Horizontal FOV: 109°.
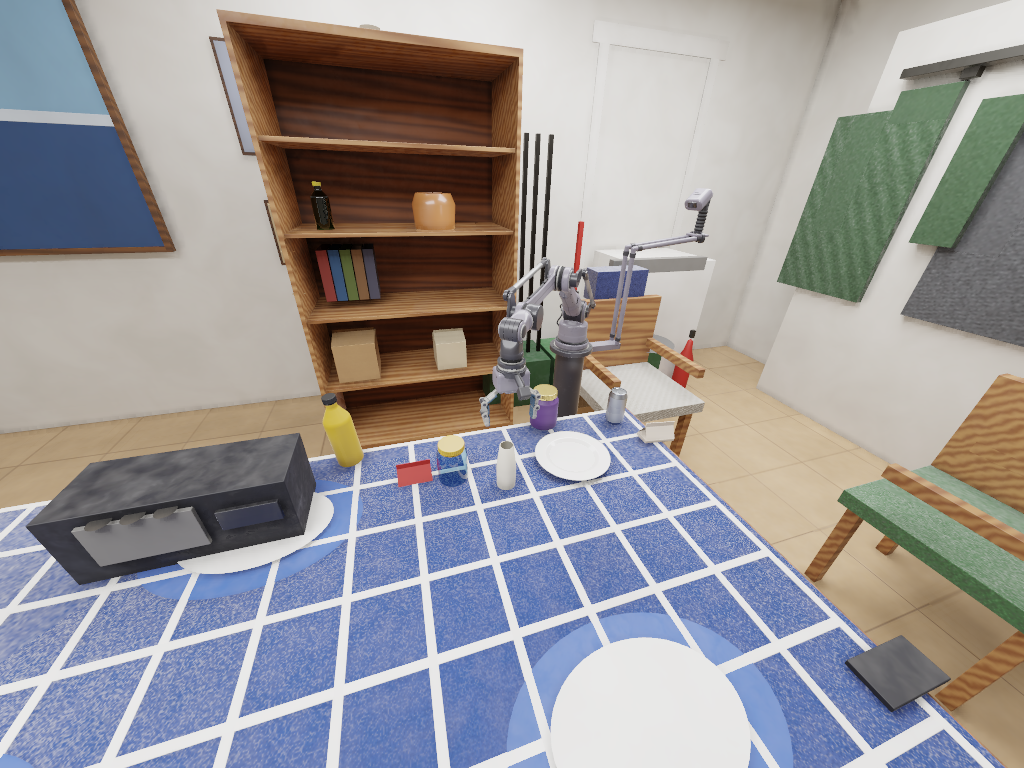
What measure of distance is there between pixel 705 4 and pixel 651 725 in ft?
11.737

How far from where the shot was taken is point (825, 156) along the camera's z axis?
2.316 meters

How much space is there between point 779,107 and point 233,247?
157.01 inches

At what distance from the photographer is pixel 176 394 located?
248.2 cm

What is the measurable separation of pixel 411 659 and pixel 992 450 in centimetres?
206.9

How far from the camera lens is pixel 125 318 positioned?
2199mm

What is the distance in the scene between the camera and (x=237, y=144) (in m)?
1.982

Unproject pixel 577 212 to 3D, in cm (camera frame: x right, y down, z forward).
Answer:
(48.7, -127.6, 270.3)

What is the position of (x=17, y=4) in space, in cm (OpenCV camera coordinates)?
(-207.9, -159.5, 152.7)

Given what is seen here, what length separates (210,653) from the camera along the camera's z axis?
0.618 meters

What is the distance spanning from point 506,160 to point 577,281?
3.847ft

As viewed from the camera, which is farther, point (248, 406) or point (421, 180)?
point (248, 406)

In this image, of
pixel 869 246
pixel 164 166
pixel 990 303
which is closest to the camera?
pixel 990 303

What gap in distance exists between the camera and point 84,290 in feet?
6.829

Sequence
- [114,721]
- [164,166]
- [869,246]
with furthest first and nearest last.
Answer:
1. [869,246]
2. [164,166]
3. [114,721]

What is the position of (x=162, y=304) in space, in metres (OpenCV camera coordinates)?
(-2.136, -0.486, 2.221)

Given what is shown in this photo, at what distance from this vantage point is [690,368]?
1.894 meters

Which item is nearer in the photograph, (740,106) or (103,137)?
(103,137)

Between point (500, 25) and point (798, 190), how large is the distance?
102.81 inches

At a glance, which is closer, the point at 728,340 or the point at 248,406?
the point at 248,406

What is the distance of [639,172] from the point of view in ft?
8.854

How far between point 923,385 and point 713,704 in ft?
8.301

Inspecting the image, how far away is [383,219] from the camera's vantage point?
2.071m
